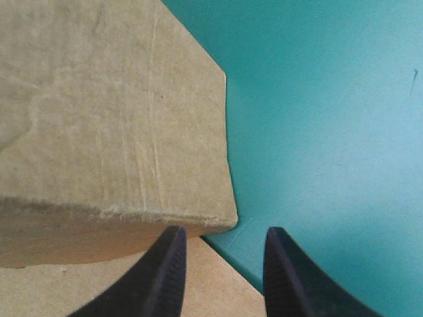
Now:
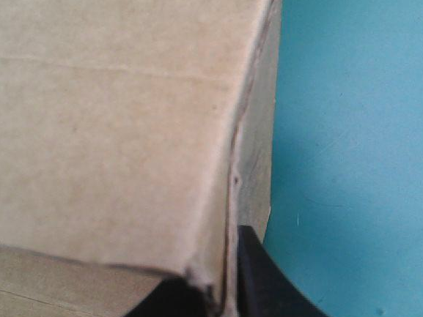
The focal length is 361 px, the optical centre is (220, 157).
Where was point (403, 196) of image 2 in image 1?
[294, 216]
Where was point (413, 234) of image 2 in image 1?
hidden
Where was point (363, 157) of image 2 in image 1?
[259, 170]
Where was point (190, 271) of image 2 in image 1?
moved
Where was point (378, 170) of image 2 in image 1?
[272, 186]
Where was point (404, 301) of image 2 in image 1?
out of view
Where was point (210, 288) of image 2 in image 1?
on the gripper
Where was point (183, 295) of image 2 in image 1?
on the gripper
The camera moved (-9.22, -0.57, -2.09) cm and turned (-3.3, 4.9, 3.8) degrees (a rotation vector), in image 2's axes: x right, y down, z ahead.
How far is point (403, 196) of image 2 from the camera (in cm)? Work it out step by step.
Match in image 1: (294, 216)
Lens distortion: small
Without the rotation = (294, 216) rotated by (3.3, -4.9, -3.8) degrees = (265, 190)
Disparity in x = 265 − 403 = -138 px
Pixels from centre = 265 − 220 = 45 px
Depth = (focal length × move right − pixels from centre × move ahead) / disparity = (361 × (-9.22) − 45 × (-2.09)) / (-138) = (-3328.42 − (-94.05)) / (-138) = -3234.37 / (-138) = 23.4 cm
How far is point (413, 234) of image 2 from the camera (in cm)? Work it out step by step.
Match in image 1: hidden, so can't triangulate
Depth ≈ 23.3 cm
